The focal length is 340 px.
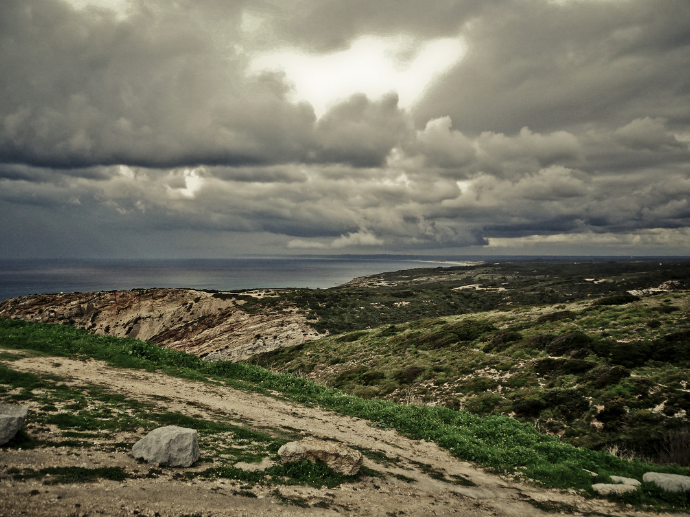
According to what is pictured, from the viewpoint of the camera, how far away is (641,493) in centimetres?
1304

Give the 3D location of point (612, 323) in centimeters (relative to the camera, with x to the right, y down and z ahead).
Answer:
(2973, 734, 3777)

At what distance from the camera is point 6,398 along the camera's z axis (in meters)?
14.4

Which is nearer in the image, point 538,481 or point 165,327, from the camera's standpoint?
point 538,481

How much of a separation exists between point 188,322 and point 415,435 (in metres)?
64.8

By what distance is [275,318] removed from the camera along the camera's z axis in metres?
70.1

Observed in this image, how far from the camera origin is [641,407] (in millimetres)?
23403

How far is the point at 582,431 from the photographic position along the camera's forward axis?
22.5 m

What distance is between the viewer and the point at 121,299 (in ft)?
257

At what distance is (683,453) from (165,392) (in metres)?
28.0

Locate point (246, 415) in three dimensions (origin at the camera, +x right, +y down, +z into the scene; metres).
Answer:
(-5.15, 8.23, 17.71)

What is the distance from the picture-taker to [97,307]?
75.7 meters

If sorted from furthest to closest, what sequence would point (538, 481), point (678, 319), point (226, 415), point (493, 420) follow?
point (678, 319) → point (493, 420) → point (226, 415) → point (538, 481)

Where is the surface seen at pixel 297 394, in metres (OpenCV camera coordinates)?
(-3.22, 9.40, 23.28)

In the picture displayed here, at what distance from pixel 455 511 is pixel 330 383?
93.6 ft

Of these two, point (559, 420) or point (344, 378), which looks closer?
point (559, 420)

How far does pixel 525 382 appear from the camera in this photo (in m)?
30.0

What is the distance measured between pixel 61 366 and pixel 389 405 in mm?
20413

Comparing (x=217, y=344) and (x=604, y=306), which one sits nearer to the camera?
(x=604, y=306)

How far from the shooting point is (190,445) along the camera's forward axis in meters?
11.2

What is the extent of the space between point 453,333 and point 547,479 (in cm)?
3164

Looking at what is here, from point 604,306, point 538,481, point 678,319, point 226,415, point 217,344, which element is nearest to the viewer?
point 538,481

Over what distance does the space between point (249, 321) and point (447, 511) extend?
62342 mm
